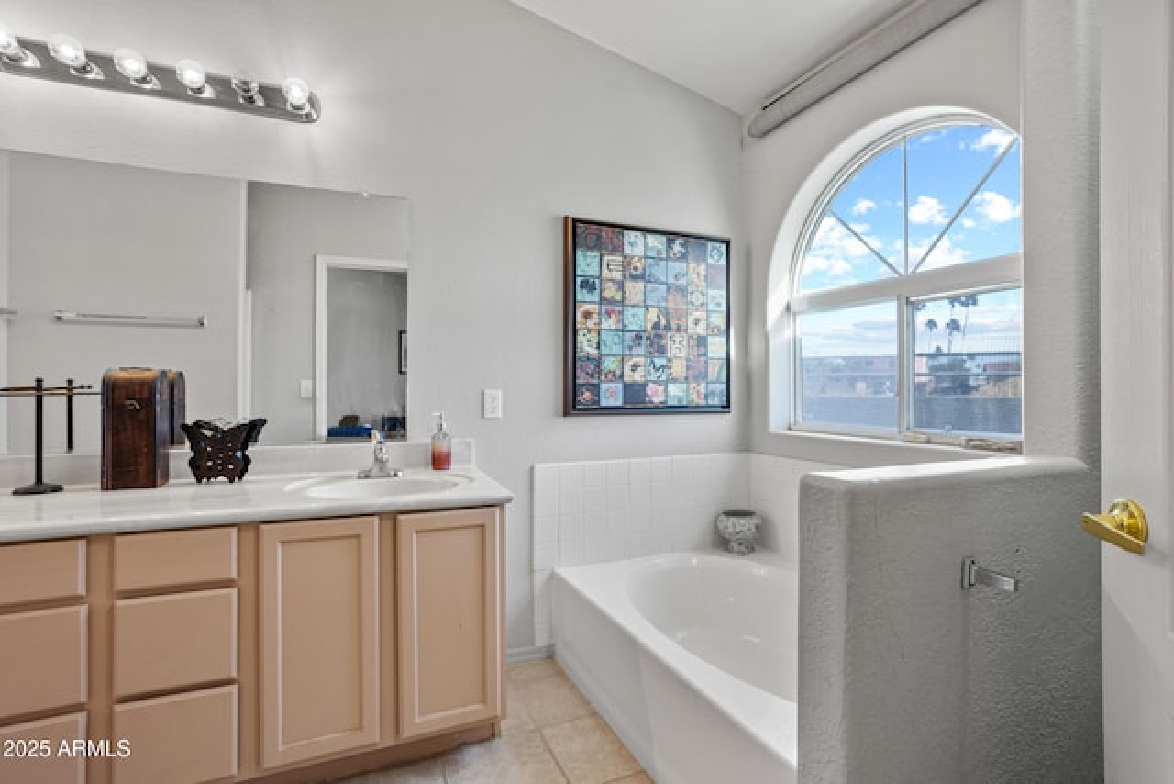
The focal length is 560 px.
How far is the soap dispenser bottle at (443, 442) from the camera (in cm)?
219.9
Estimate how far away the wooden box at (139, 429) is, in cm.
174.2
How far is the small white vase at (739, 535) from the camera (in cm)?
270.3
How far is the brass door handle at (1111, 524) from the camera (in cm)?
84.5
